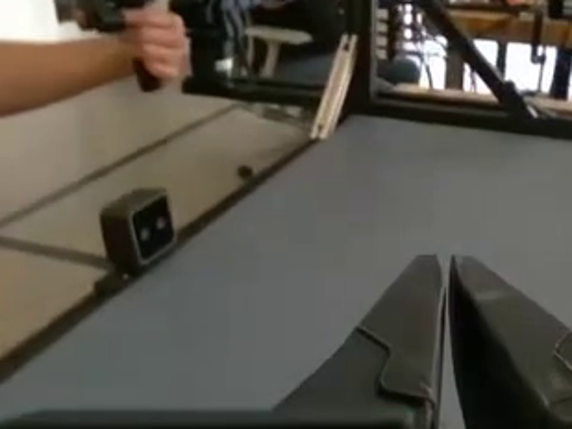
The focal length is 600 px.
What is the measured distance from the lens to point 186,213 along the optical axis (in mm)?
554

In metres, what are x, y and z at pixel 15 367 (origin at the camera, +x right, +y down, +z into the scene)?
(-0.154, 0.089, 0.392)

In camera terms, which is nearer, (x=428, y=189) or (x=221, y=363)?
(x=221, y=363)

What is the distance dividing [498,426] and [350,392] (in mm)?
25

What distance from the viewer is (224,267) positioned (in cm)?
45.2

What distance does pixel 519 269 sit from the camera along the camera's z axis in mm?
419

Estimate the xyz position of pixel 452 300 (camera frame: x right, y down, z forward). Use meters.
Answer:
(0.026, 0.013, 0.093)

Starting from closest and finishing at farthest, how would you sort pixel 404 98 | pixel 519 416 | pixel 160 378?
1. pixel 519 416
2. pixel 160 378
3. pixel 404 98

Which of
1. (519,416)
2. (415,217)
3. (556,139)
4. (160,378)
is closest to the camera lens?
(519,416)

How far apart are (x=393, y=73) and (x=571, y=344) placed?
0.783 m

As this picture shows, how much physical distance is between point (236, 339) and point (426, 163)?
1.067ft

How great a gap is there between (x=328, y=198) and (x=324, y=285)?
14.6 centimetres

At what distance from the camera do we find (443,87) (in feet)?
2.693

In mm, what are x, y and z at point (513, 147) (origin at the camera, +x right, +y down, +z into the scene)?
(257, -76, 657)

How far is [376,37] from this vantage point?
0.774 metres

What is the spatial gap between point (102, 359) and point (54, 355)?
30 millimetres

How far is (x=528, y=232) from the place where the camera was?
0.468 metres

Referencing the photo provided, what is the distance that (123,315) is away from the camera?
41.2 cm

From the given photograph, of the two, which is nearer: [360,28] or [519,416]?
[519,416]

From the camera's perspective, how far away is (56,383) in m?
0.362

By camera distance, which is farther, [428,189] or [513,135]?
[513,135]

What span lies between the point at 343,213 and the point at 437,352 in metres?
0.450

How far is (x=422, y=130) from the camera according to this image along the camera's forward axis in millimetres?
717
